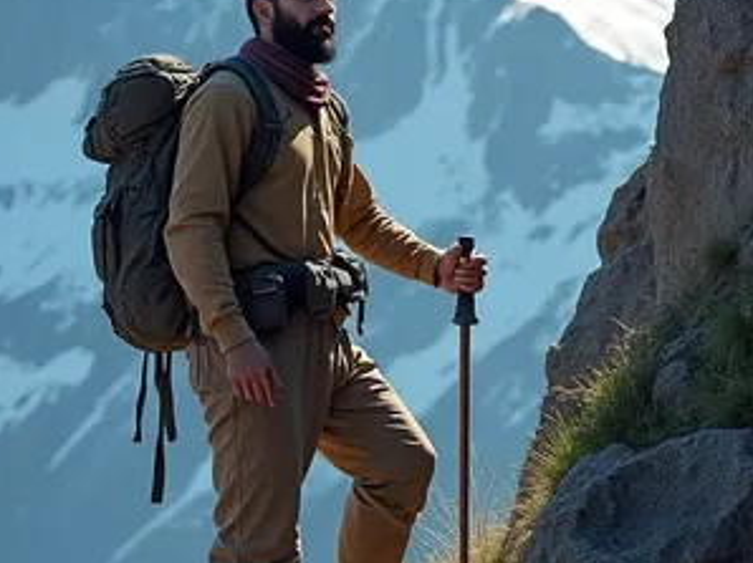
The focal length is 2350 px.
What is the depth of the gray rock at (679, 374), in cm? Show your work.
Edges: (691, 328), (666, 420)
Real size: about 33.3 cm
Apparent size = sqrt((691 - 666)^2 + (420 - 328)^2) = 95 px
Distance = focal length * real size / apparent size = 2350 * 33.3 / 95 = 823.7 cm
